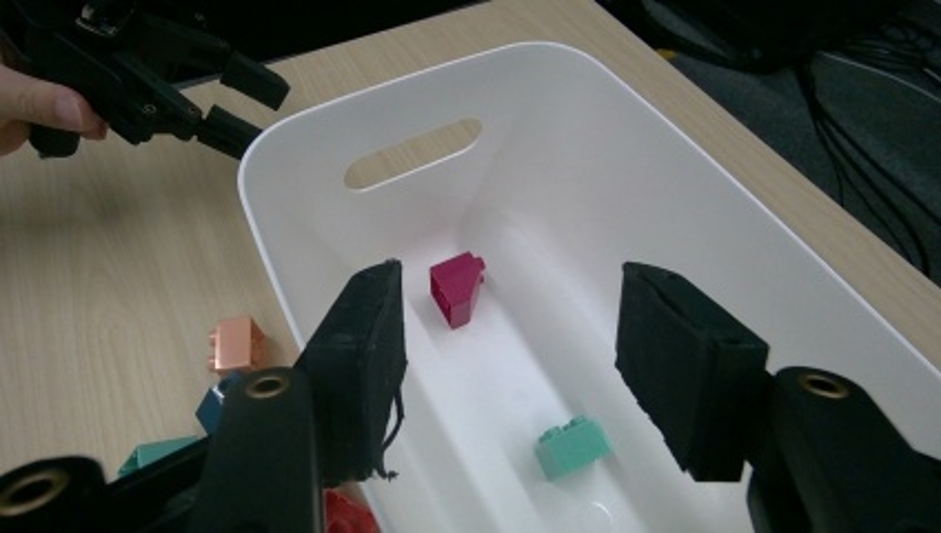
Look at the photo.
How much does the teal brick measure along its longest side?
~0.037 meters
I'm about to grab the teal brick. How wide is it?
~0.022 meters
